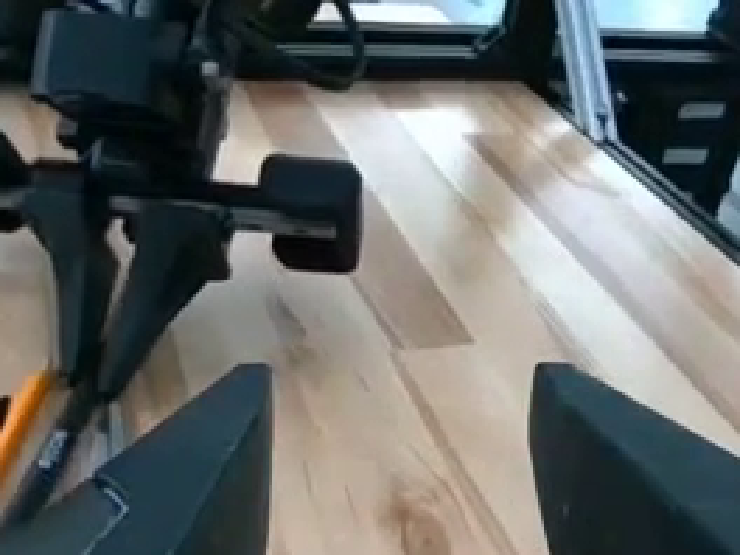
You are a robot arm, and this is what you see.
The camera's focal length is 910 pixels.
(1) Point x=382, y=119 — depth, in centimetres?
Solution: Point x=382, y=119 sits about 61.4 cm away.
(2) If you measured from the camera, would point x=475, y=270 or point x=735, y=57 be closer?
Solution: Looks like point x=475, y=270.
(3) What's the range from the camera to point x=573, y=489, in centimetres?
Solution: 9.0 cm or so.
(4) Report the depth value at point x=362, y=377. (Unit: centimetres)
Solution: 38.3 cm or so.
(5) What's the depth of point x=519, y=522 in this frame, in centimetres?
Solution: About 32.8 cm.
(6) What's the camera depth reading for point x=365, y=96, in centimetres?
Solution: 64.2 cm or so.
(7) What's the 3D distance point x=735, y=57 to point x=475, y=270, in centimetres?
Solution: Around 44.0 cm, point to point.
